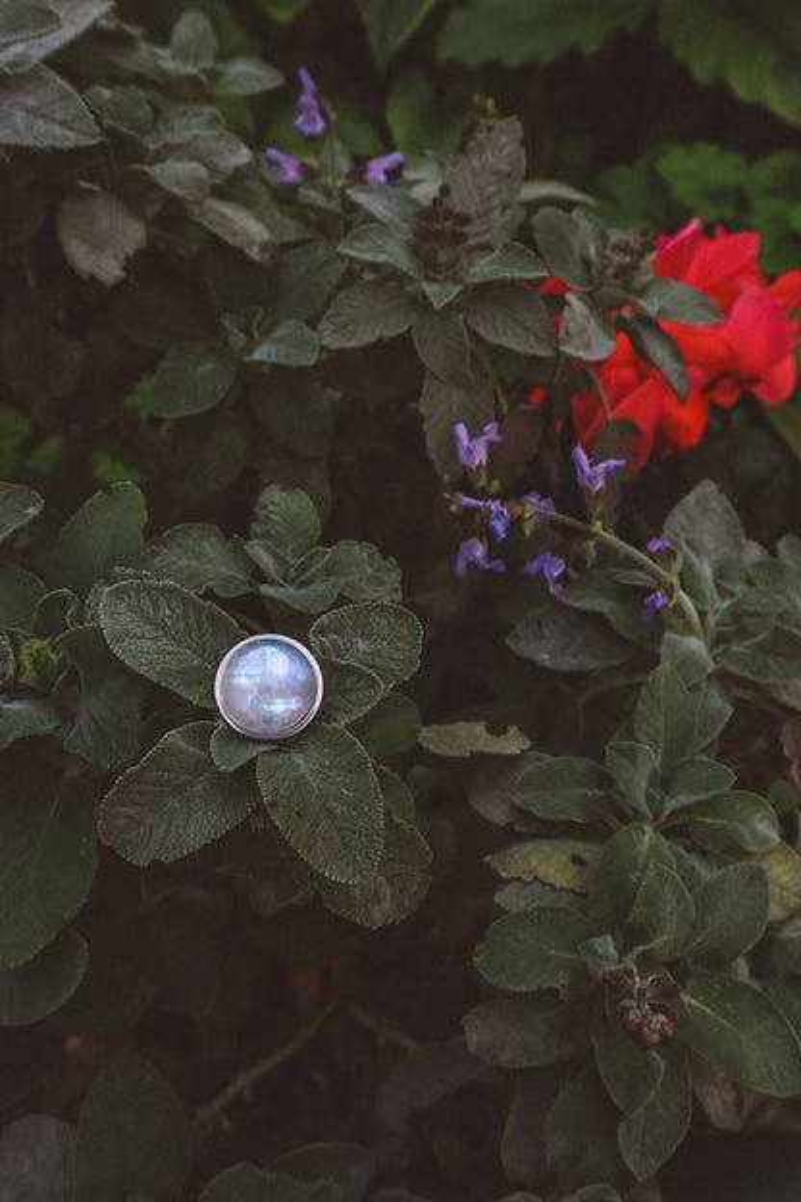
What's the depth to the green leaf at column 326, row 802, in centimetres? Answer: Approximately 29 centimetres.
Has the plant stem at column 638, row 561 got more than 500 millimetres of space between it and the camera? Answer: no
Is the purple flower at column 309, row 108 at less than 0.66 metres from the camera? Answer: yes
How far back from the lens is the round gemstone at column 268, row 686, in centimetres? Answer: Depth: 29 centimetres.
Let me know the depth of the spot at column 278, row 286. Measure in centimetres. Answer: It's about 39 centimetres away.
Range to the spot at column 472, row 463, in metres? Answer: Maybe 0.36 metres.
